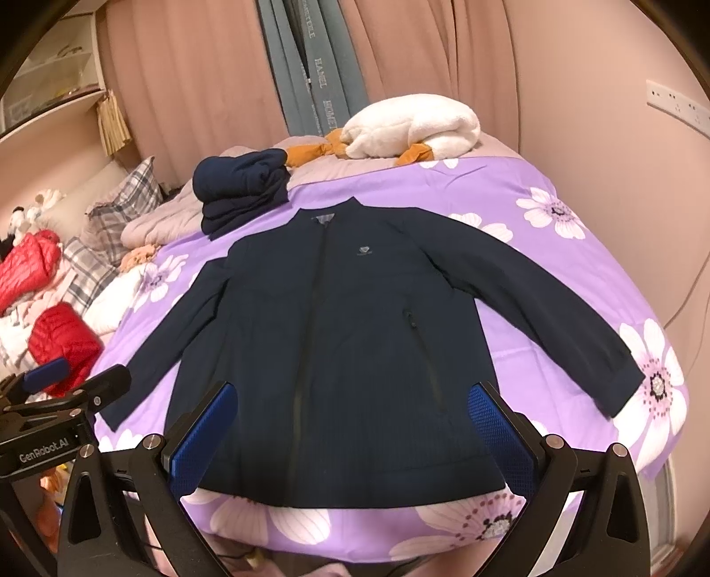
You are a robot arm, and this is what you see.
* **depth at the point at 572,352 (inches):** 11
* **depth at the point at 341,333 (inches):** 16
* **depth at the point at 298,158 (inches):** 38
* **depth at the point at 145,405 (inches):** 15
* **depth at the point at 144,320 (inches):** 22
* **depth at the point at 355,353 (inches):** 15
